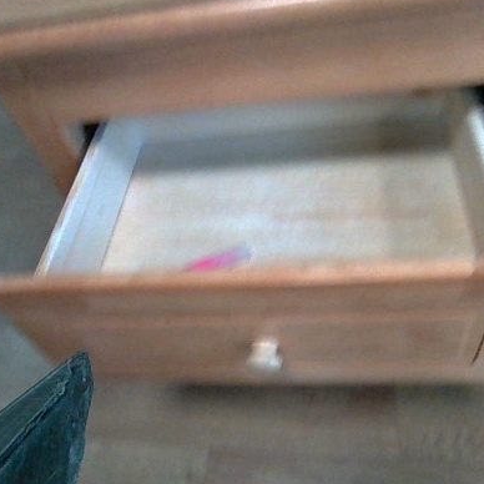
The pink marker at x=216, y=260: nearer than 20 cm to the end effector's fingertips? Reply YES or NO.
NO
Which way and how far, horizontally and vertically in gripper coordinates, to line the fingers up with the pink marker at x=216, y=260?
3.5 cm left, then 16.2 cm down
